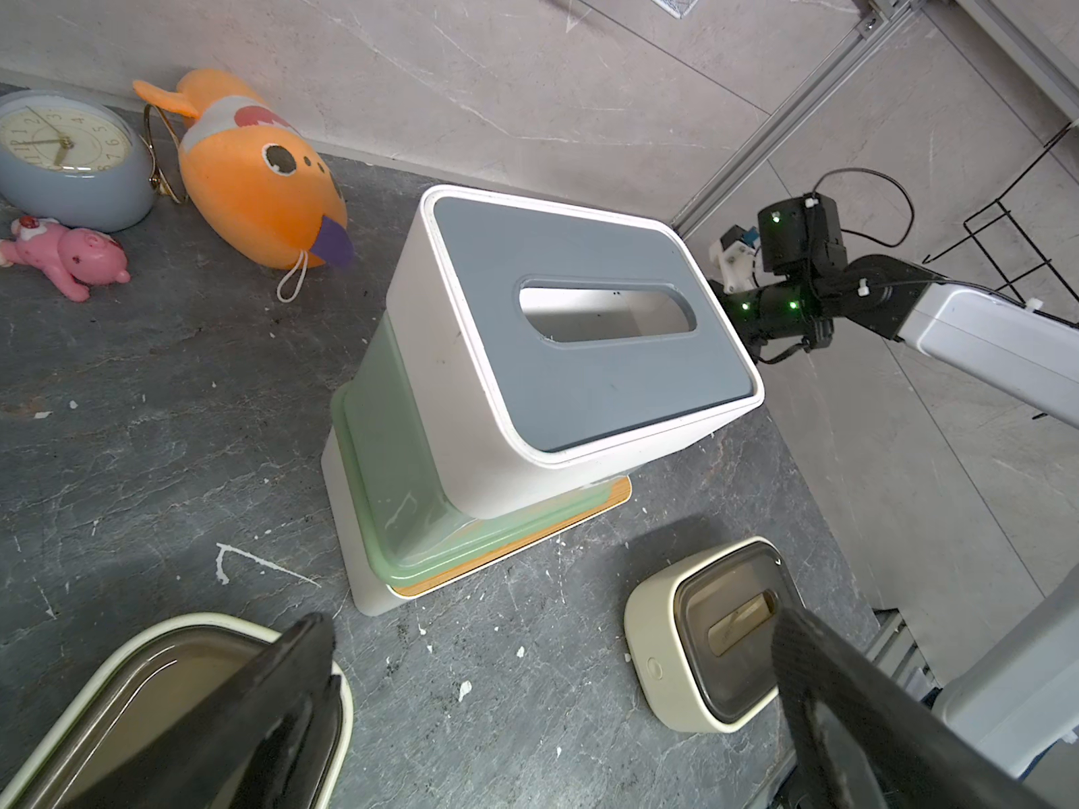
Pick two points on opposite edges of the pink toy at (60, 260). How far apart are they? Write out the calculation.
True size ≈ 3.7 cm
Edges: (51, 281), (76, 228)
Apparent size = sqrt((76 - 51)^2 + (281 - 228)^2) = 59 px
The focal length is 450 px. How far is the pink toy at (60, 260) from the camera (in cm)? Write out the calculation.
Distance from the camera = focal length * true size / apparent size = 450 * 3.7 / 59 = 28.2 cm
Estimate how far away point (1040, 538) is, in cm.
57.9
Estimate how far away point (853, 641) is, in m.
0.611
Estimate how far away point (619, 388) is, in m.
0.193
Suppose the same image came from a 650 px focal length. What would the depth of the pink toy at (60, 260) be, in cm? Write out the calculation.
Distance from the camera = focal length * true size / apparent size = 650 * 3.7 / 59 = 40.8 cm
